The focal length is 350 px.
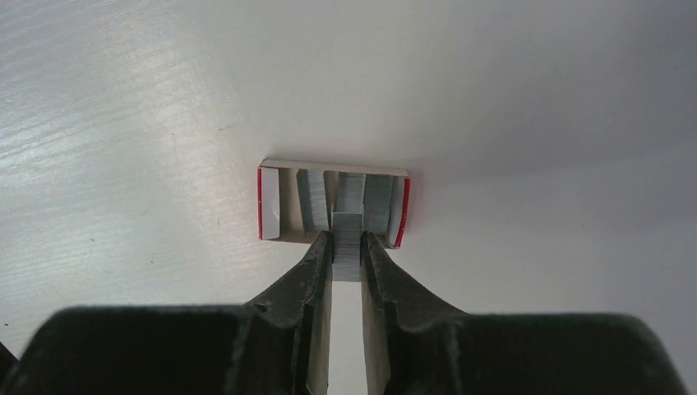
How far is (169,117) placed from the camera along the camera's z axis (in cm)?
15.6

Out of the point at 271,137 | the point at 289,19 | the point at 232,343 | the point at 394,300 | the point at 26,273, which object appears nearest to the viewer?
the point at 232,343

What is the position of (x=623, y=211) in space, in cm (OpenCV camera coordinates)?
(13.4, 0.6, 17.2)

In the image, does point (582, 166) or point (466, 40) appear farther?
point (582, 166)

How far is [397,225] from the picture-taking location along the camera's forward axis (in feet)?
0.553

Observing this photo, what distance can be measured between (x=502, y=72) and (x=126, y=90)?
0.160m

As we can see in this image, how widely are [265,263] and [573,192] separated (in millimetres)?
158

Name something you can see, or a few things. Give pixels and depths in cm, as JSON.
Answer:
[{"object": "small box", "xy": [269, 202], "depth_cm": 16.4}]

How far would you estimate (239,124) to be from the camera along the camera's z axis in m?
0.157

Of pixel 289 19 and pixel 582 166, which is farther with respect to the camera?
pixel 582 166

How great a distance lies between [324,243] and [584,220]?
136mm

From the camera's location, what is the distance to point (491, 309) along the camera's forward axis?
200 mm

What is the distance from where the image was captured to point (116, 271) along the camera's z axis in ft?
0.633

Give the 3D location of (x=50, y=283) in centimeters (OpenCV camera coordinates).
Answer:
(-17.0, 4.8, 19.7)

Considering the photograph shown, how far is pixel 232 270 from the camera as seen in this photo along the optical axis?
191 mm

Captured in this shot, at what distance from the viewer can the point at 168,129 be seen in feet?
0.519

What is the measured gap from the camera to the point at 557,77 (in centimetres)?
14.6

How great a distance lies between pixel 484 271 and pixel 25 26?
0.235 m
